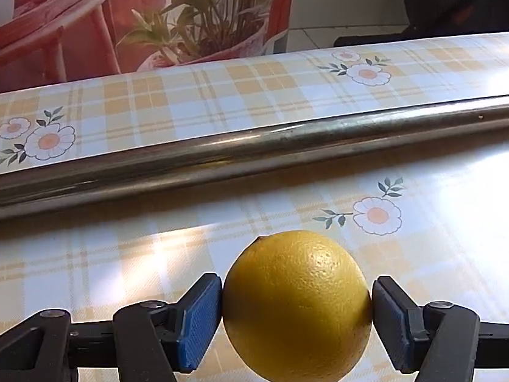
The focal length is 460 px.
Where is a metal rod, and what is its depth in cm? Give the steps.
Pixel: (196, 161)
Opposite edges: (243, 130), (251, 173)
Size in pixels = sqrt((251 - 243)**2 + (173 - 130)**2) = 44 px
True size ~ 2.6 cm
Depth = focal length * true size / size in pixels = 460 * 2.6 / 44 = 27.2 cm
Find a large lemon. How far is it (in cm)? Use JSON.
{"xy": [294, 292], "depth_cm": 13.2}
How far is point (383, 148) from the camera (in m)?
0.300
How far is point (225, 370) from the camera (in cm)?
19.3
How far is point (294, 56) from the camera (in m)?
0.407
